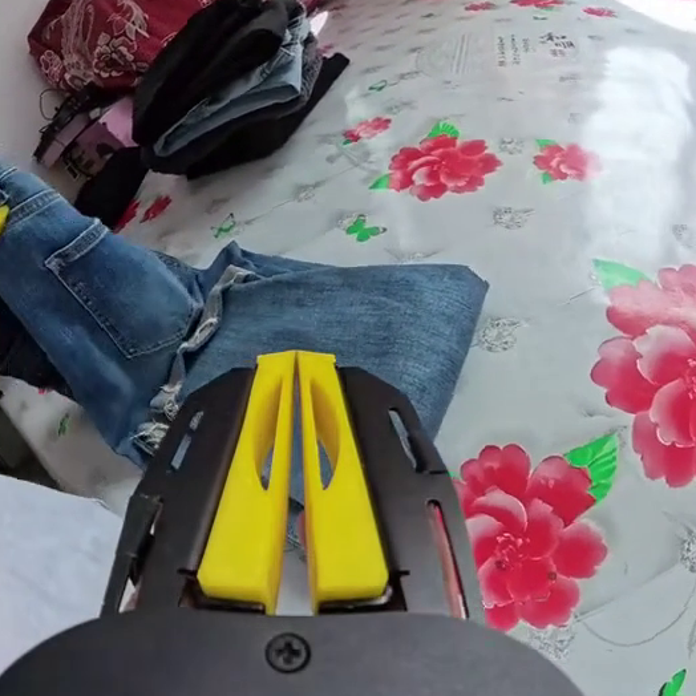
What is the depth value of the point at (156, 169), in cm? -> 66.8
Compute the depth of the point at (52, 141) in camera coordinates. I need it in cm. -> 86.5
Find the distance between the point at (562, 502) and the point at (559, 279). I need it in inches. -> 8.1
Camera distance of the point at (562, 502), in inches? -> 9.9
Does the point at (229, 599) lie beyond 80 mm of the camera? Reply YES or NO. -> NO
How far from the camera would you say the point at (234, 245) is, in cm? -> 49.4
